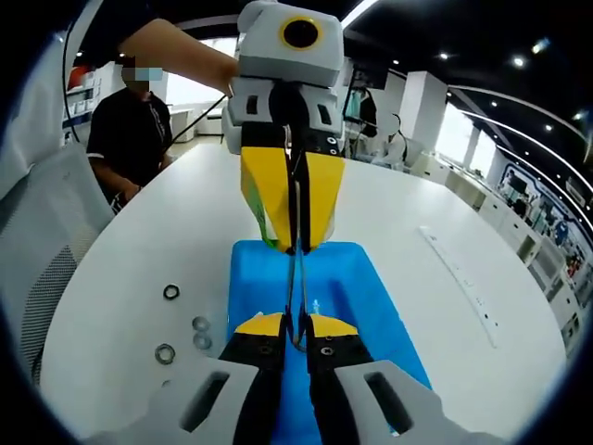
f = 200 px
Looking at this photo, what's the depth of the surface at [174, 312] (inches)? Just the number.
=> 5.6
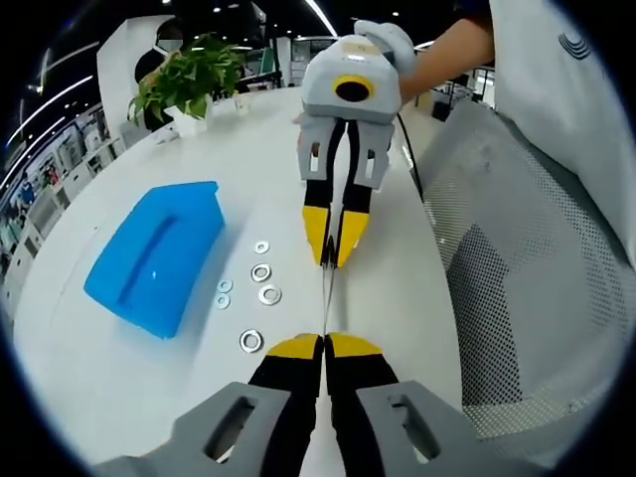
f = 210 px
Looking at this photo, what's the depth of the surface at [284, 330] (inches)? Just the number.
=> 5.9
